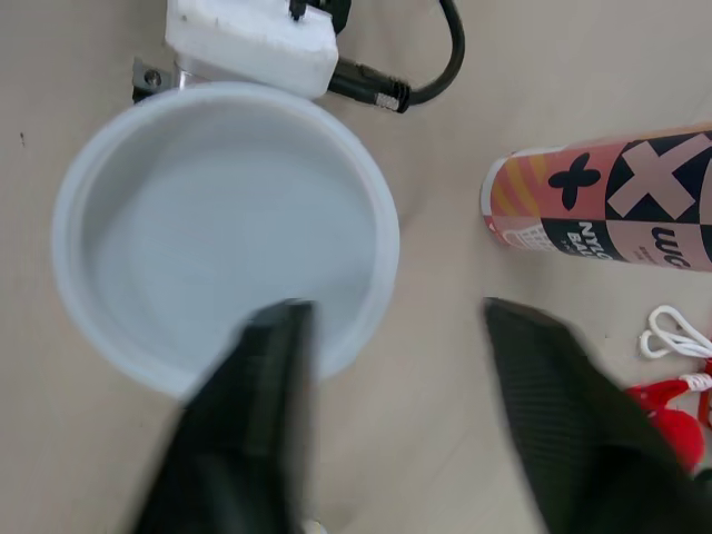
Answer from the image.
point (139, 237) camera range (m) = 0.094
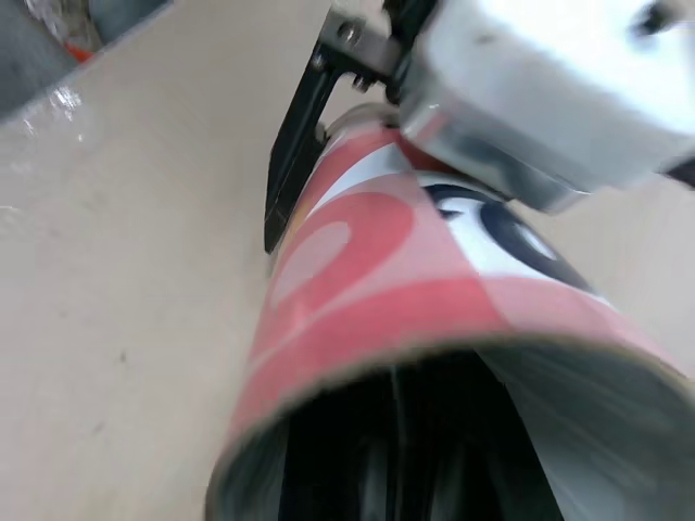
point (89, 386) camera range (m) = 0.171
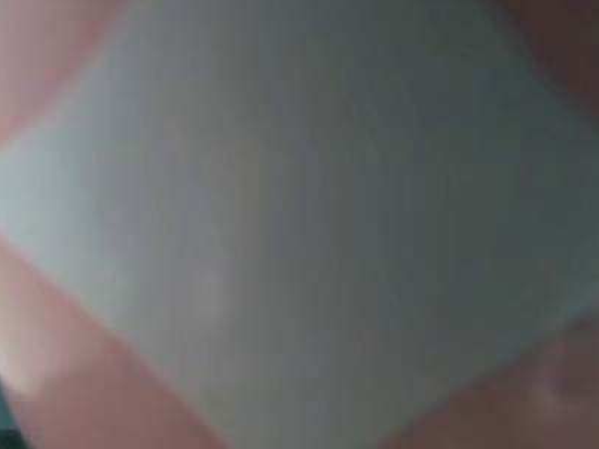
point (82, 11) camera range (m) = 0.041
